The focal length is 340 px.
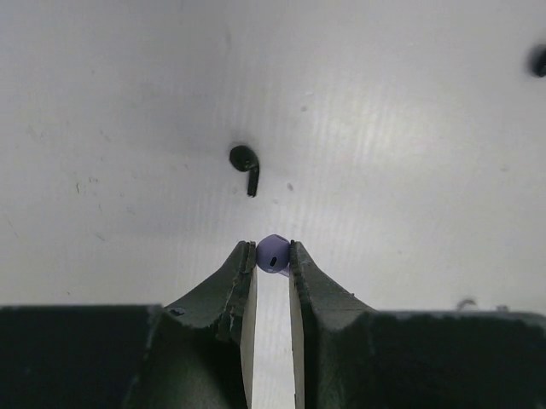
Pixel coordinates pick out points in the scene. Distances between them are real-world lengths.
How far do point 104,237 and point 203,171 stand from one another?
0.268 ft

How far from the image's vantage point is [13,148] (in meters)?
0.20

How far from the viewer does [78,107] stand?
18.8 cm

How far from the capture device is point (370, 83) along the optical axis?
18.7 centimetres

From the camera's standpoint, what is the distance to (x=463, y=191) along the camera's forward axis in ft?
0.70

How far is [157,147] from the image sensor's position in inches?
7.79

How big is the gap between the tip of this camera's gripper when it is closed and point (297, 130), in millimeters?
80

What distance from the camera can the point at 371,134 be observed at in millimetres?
198

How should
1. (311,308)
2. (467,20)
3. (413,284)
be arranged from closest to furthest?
(311,308) → (467,20) → (413,284)

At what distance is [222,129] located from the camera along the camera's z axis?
195 mm

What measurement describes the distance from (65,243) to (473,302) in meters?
0.29

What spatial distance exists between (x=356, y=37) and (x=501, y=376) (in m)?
0.18

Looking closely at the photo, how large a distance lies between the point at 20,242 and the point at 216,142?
0.490ft

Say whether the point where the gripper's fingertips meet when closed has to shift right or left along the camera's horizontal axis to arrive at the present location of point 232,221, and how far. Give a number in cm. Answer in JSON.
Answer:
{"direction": "left", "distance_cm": 2.7}

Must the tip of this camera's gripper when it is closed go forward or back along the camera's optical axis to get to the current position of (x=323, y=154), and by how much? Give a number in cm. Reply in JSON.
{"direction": "forward", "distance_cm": 5.2}

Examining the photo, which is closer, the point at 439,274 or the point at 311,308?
the point at 311,308

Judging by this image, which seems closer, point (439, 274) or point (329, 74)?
point (329, 74)

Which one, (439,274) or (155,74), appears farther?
(439,274)

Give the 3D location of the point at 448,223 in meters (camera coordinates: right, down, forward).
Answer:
(0.117, 0.010, 0.222)

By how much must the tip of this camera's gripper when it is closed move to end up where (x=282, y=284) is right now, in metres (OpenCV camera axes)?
(0.007, 0.036, 0.087)

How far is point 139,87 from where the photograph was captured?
18.5 centimetres

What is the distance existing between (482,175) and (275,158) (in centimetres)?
13.1

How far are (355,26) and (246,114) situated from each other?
75mm

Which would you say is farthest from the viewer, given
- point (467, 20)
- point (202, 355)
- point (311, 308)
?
point (467, 20)

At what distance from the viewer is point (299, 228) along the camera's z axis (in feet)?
0.72

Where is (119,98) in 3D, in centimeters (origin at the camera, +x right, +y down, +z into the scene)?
(-8.6, -6.2, 18.7)

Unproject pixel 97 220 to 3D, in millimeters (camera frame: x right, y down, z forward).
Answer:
(-113, 8, 215)
